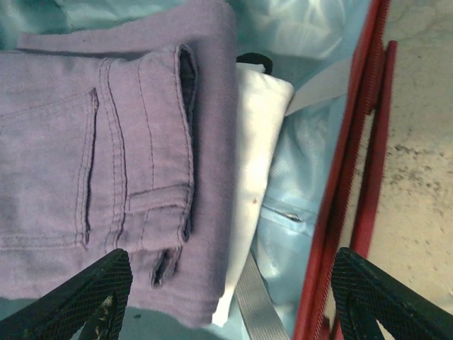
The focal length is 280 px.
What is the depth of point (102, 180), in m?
0.213
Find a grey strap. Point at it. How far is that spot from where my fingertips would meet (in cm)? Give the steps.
Where the fingertips would meet: at (230, 262), depth ≈ 9.6 cm
Grey strap: at (255, 298), depth ≈ 20.2 cm
Forward = object depth − fingertip depth = 20.2 − 9.6 = 10.6 cm
Right of the fingertips ≈ 1.9 cm
Down from the fingertips ≈ 6.2 cm
Distance = √(forward² + right² + down²) = √(10.6² + 1.9² + 6.2²) = 12.4 cm
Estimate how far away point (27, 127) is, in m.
0.248
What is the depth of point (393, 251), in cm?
23.1
